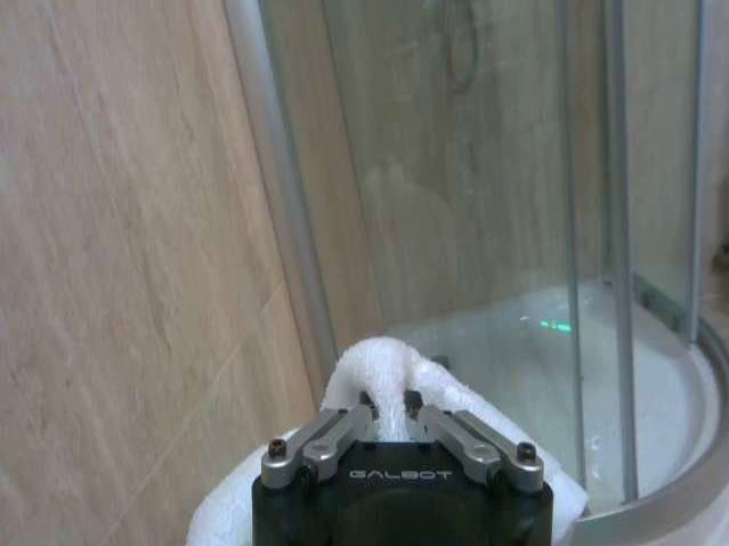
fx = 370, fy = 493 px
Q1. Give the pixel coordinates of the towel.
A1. (x=388, y=369)

